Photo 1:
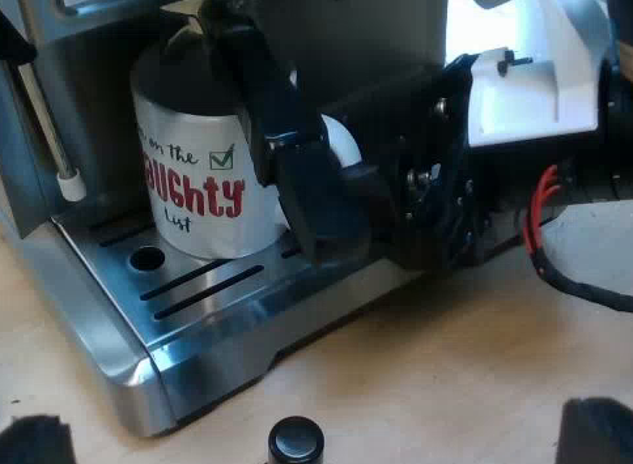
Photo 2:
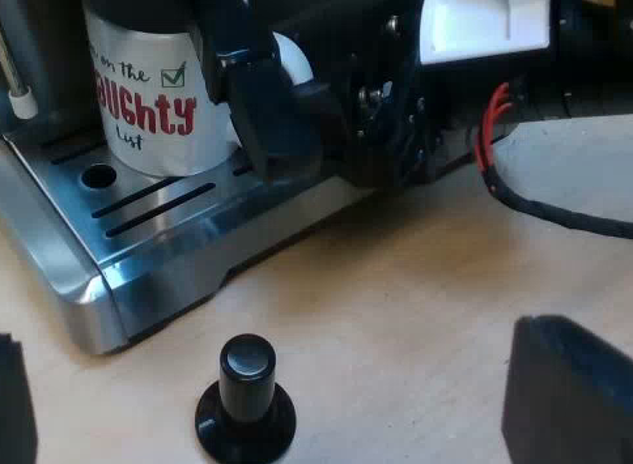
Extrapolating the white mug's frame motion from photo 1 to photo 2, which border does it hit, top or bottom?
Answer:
Top.
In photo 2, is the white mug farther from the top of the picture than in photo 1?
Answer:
No.
